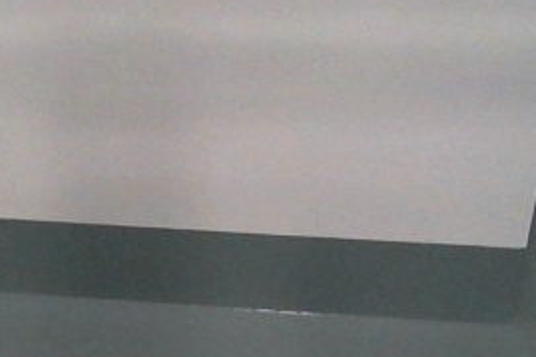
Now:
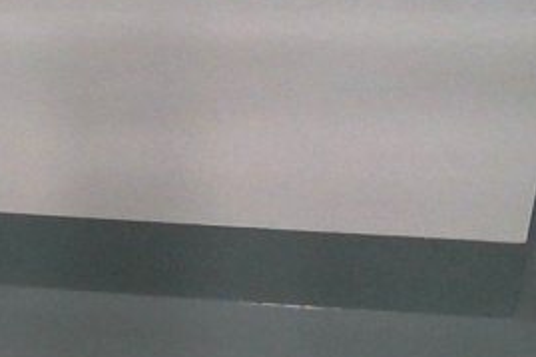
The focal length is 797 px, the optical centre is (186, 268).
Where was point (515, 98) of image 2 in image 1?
[516, 102]
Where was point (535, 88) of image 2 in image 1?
[535, 90]
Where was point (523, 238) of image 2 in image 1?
[523, 242]
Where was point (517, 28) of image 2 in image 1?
[518, 31]
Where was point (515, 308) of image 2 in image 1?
[514, 314]
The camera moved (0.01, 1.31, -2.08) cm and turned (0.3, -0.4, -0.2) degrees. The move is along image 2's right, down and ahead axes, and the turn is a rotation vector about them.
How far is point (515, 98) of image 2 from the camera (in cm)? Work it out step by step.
Match in image 1: (516, 102)
Lens distortion: small
With the camera's turn undone = (516, 102) rotated by (-0.3, 0.4, 0.2) degrees = (523, 107)
Disparity in y = 107 − 98 = 9 px, too small to triangulate
Depth by eye ≈ 89.0 cm
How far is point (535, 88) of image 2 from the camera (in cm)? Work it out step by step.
Match in image 1: (535, 90)
Lens distortion: small
With the camera's turn undone = (535, 90) rotated by (-0.3, 0.4, 0.2) degrees = (542, 95)
Disparity in x = 542 − 535 = 7 px, too small to triangulate
Depth by eye ≈ 88.1 cm
